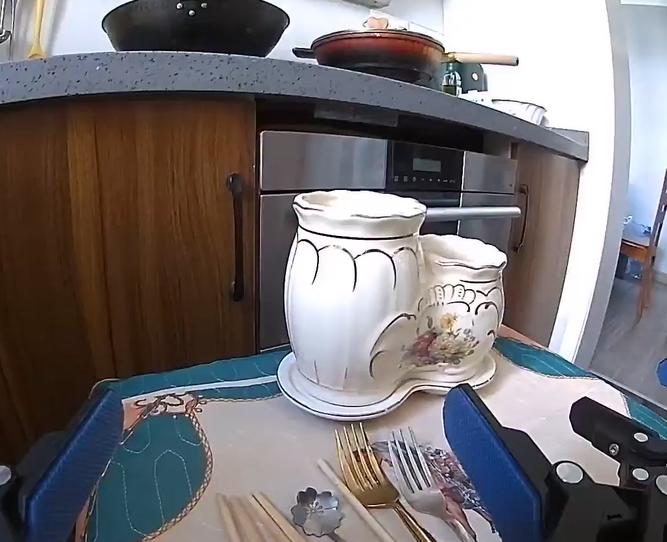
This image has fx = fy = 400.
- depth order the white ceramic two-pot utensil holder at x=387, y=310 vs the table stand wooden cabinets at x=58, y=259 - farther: the table stand wooden cabinets
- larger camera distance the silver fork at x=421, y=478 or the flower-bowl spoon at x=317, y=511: the silver fork
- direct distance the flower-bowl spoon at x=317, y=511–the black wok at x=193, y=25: 65 cm
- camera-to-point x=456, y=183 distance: 68 cm
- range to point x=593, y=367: 136 cm
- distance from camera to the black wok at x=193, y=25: 52 cm
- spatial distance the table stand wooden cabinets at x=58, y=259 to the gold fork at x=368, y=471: 36 cm
